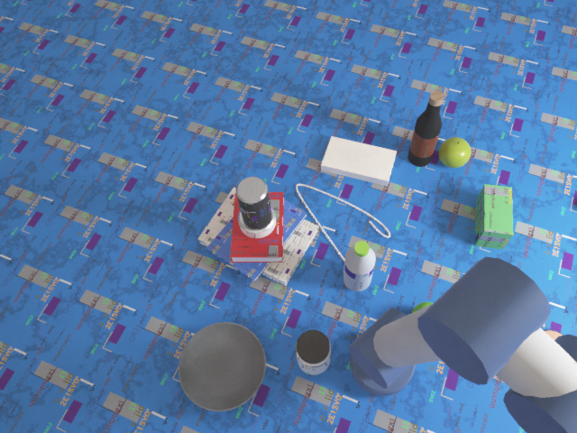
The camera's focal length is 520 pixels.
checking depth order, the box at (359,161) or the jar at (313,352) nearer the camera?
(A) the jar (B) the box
(A)
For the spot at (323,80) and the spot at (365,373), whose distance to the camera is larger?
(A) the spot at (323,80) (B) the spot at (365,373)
(A)
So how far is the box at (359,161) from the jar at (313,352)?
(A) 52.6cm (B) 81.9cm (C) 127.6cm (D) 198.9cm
(A)
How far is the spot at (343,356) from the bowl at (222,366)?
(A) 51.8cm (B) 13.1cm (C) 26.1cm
(C)
